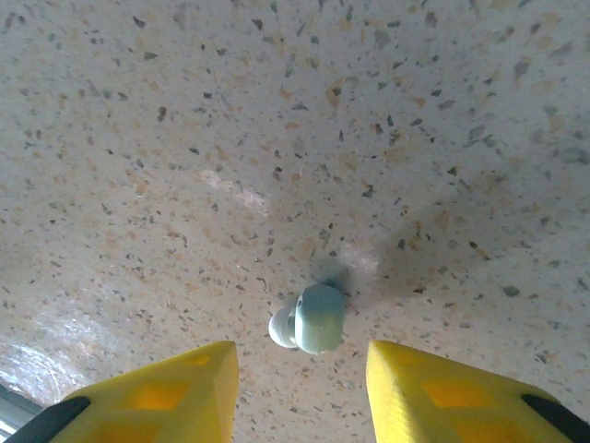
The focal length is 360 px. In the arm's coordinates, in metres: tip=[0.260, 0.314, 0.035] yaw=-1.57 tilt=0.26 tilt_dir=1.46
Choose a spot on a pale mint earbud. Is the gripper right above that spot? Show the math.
Pale mint earbud: at (310, 327)
Going straight down, the gripper lands at: (310, 333)
Error right in the picture ≈ 0.000 m
Error up in the picture ≈ 0.002 m
Picture right, in the arm's axes = (cos(yaw), sin(yaw)) = (cos(-1.57), sin(-1.57)) = (0.001, -1.000)
Picture up, in the arm's axes = (-sin(yaw), cos(yaw)) = (1.000, 0.001)
Move = error right × picture right + error up × picture up = 0.000 × (0.001, -1.000) + 0.002 × (1.000, 0.001) = (0.002, 0.000) m
New position = tip + move = (0.260, 0.314) + (0.002, 0.000) = (0.262, 0.314) m
Length of the move = √(0.002² + 0.000²) = 0.002 m
Lined up (within 0.02 m)? 0.002 < 0.02, so yes
